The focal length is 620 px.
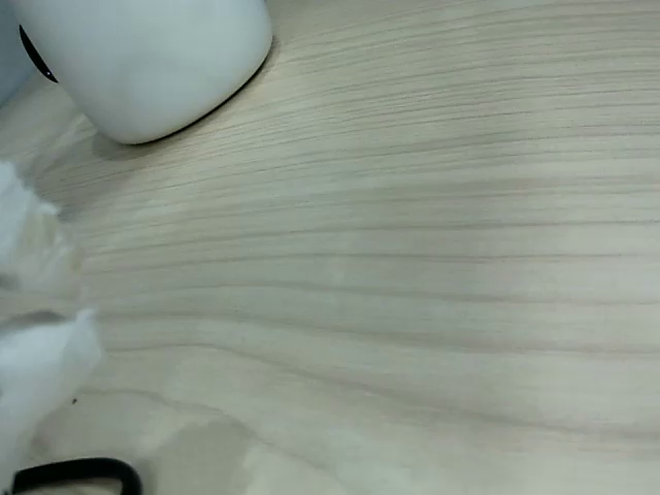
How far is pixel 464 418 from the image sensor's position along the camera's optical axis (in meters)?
0.062

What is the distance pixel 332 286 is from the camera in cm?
8.3

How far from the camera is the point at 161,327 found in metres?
0.094

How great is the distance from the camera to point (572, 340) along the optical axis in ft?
0.204

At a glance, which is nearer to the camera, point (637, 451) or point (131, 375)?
point (637, 451)

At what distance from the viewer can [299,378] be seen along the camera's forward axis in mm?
75

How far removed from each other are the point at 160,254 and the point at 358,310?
4.8 cm

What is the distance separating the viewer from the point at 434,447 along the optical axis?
6.1 cm

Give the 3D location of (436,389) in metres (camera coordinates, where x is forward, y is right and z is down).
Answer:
(0.066, 0.009, 0.014)

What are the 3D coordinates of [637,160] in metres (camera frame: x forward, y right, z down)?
(0.075, 0.038, -0.014)

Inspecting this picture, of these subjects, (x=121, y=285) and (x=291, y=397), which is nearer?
(x=291, y=397)

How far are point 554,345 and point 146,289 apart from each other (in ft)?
0.233

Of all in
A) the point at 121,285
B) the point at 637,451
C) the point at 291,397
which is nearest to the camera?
the point at 637,451

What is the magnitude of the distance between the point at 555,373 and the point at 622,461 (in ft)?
0.043

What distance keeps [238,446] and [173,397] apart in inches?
0.62

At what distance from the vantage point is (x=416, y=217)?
0.086m

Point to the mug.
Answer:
(155, 62)

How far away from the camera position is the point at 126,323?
99 mm
